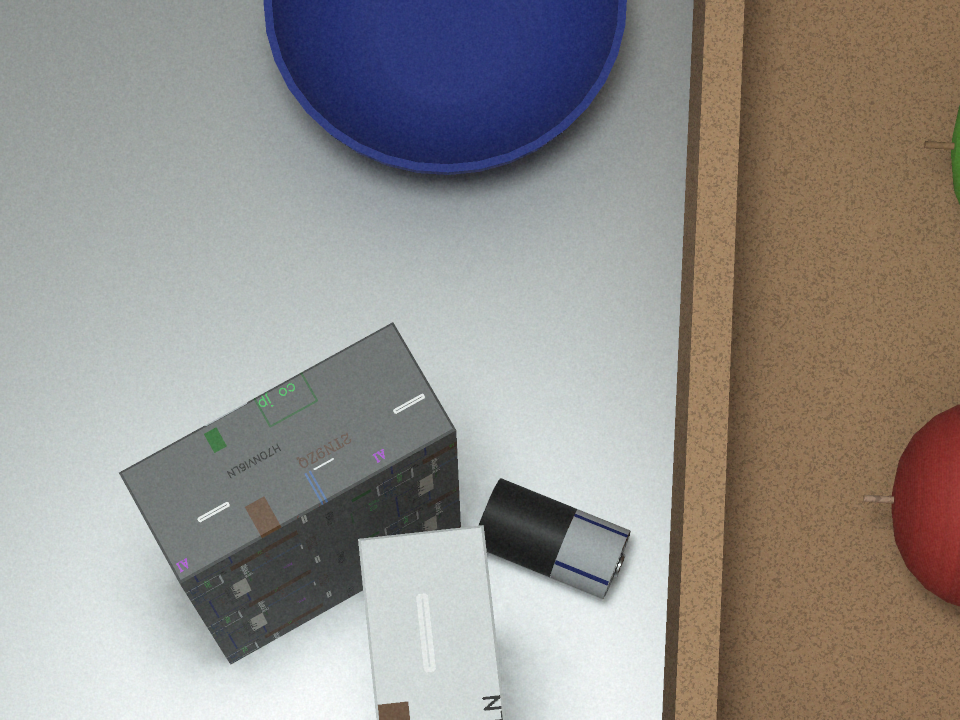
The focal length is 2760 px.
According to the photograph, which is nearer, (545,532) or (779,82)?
(545,532)

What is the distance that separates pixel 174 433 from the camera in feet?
3.268

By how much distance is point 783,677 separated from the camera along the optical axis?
0.969 m

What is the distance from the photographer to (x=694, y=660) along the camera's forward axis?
2.948 feet

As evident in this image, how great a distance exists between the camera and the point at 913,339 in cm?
100.0

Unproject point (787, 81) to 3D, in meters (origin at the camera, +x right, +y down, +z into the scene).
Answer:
(0.114, -0.103, 1.025)

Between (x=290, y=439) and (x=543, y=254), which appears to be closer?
(x=290, y=439)

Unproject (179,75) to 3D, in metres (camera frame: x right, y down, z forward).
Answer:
(-0.112, -0.106, 1.030)

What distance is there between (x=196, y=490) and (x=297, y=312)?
0.645ft

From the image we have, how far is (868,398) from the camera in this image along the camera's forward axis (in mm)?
994

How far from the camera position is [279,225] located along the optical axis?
101.6 cm

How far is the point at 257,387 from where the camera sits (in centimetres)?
100.0

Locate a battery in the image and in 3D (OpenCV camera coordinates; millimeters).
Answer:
(553, 538), at (26, 62, 960)

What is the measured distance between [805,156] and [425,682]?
0.317 metres

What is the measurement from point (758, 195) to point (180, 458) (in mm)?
285

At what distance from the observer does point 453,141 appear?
3.325 feet

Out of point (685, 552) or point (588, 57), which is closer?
point (685, 552)

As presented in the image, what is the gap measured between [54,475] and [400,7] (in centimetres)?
21.6
